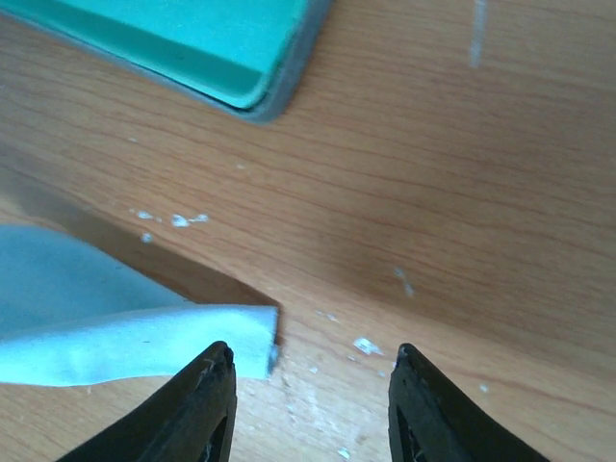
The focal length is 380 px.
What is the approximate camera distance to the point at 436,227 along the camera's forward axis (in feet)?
0.39

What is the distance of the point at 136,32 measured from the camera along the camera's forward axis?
5.46 inches

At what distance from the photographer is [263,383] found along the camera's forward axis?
138mm

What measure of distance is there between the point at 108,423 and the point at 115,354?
0.169 ft

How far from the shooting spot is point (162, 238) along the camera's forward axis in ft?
0.48

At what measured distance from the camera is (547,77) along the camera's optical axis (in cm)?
10.7

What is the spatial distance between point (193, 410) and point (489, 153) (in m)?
0.10

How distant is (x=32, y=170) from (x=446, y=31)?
0.561ft

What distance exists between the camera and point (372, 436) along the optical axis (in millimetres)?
129

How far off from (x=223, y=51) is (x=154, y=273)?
0.09 metres

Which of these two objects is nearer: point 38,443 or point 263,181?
point 263,181

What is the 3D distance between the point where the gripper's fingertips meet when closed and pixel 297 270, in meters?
0.04

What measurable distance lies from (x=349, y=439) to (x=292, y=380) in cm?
2.8

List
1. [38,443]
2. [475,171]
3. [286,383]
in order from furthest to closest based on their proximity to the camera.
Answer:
1. [38,443]
2. [286,383]
3. [475,171]

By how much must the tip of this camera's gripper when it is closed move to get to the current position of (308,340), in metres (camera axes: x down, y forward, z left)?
(0.006, 0.037, 0.001)

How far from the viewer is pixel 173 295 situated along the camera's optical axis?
0.14 m

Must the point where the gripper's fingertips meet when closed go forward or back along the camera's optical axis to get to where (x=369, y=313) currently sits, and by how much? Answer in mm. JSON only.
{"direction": "forward", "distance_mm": 30}

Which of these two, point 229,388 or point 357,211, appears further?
point 357,211

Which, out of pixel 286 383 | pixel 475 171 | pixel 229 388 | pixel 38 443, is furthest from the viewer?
pixel 38 443

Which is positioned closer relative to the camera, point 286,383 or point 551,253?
point 551,253

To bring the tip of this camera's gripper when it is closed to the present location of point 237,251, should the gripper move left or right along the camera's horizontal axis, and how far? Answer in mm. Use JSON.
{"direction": "left", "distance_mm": 27}

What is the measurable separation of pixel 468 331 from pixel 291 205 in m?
0.07

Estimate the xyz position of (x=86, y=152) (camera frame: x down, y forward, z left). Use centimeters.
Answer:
(-3.1, 15.2, 9.0)

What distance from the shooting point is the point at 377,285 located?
0.409ft

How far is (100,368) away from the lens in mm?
132

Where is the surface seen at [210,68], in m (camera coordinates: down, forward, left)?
(-0.055, 0.129, 0.034)

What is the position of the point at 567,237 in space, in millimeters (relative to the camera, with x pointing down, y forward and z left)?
(2, 109, -76)
